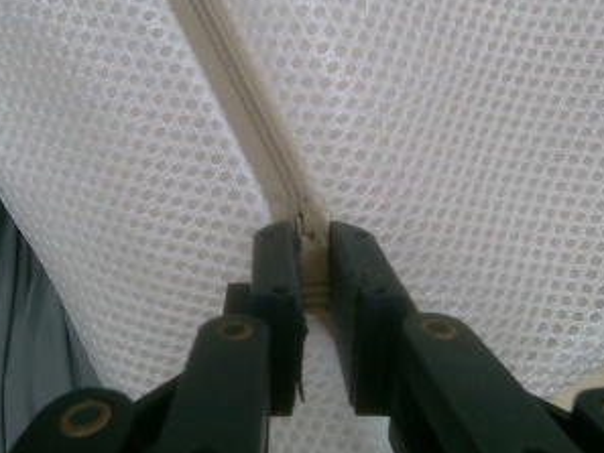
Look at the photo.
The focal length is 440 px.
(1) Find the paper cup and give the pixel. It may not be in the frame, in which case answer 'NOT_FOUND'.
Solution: NOT_FOUND
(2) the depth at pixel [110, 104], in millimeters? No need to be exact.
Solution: 100 millimetres
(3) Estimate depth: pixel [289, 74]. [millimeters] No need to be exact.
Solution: 104 millimetres
